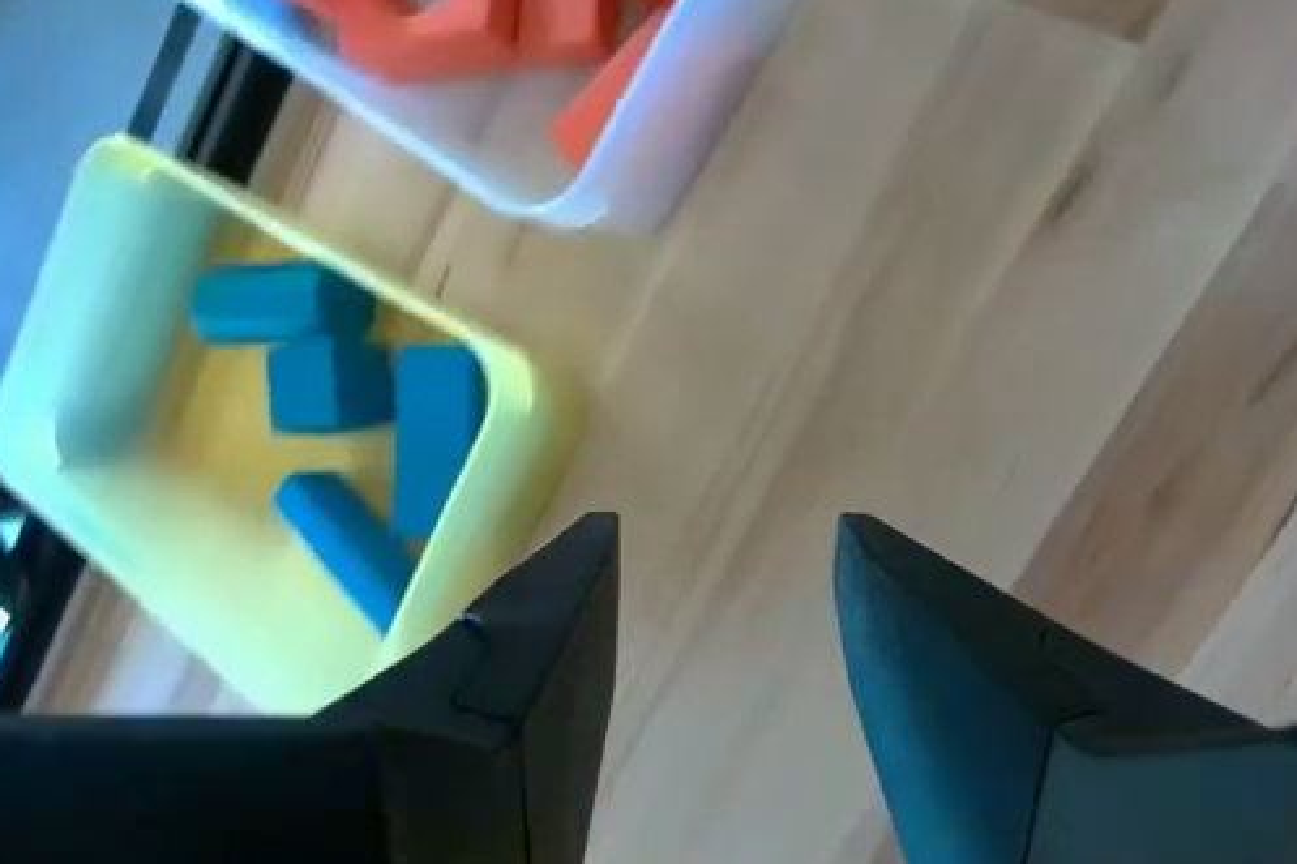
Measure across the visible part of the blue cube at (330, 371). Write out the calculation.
Real size ~ 3.1 cm
Opposite edges: (330, 338), (330, 432)
Size in the image = 432 - 338 = 94 px
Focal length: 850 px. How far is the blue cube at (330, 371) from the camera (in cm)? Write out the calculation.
Distance = focal length * real size / size in the image = 850 * 3.1 / 94 = 28.0 cm
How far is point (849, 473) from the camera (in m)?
0.24
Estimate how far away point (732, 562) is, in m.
0.25
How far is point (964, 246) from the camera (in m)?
0.23
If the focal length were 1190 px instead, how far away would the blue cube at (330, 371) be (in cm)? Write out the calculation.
Distance = focal length * real size / size in the image = 1190 * 3.1 / 94 = 39.2 cm
